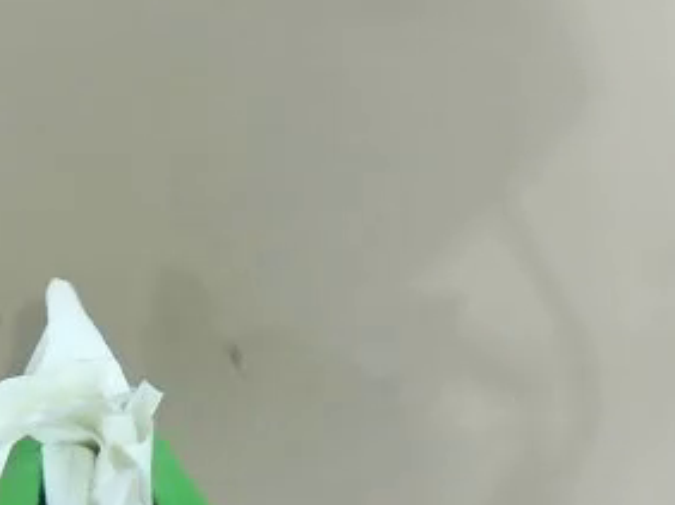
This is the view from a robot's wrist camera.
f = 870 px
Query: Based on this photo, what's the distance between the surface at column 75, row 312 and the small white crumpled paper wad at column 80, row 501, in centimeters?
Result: 3.2
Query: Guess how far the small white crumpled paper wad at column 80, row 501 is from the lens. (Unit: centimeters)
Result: 12.6
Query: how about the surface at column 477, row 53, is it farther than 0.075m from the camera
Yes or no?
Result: yes
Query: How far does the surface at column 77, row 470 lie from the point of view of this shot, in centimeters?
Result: 12.8
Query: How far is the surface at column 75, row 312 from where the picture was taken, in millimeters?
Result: 141
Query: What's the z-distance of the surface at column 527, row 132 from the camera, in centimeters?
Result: 15.1
